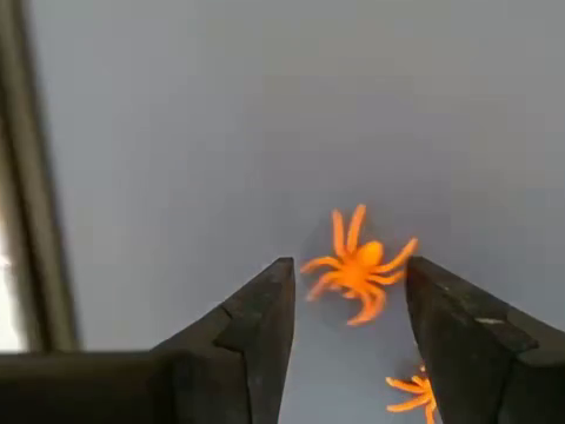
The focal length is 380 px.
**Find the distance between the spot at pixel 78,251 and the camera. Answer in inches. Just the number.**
5.5

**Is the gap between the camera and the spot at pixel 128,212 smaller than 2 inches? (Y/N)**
N

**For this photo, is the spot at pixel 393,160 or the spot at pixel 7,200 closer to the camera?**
spot at pixel 393,160

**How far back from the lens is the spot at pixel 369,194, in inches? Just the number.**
4.5

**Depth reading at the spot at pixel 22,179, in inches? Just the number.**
5.5

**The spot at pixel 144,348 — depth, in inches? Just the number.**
5.5

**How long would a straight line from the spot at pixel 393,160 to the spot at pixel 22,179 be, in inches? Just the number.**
5.0

